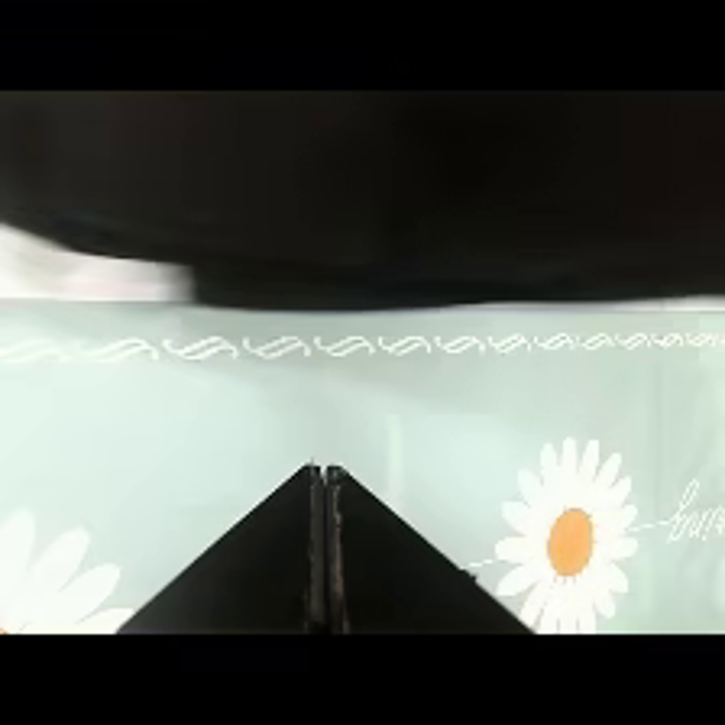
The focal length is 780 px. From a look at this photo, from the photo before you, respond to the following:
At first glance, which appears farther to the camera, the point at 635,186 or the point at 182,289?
the point at 635,186

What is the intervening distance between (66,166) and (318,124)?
0.369ft

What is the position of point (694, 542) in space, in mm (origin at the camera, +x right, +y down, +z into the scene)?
(230, 108, 501)

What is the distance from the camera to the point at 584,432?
0.44 m

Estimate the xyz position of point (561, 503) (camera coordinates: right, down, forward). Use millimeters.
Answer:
(124, 71, 432)

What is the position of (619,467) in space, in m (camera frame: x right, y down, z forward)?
(0.166, 0.055, 0.459)

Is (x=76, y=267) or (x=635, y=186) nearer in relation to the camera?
(x=76, y=267)

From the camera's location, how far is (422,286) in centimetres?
37.5

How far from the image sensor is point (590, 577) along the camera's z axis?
1.468ft

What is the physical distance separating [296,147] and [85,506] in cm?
17.2

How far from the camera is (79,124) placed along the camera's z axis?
0.29 m

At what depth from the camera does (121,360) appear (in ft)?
0.97

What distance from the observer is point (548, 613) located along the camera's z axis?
429 mm

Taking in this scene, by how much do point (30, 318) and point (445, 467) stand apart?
206 millimetres

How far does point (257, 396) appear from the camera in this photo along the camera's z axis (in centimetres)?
32.9

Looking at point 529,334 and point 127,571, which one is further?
point 529,334

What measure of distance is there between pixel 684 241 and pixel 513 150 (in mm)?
154

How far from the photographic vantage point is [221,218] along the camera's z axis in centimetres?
31.8

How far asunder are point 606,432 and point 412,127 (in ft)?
0.69

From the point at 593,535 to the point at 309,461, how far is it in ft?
0.65

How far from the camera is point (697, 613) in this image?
50.5cm
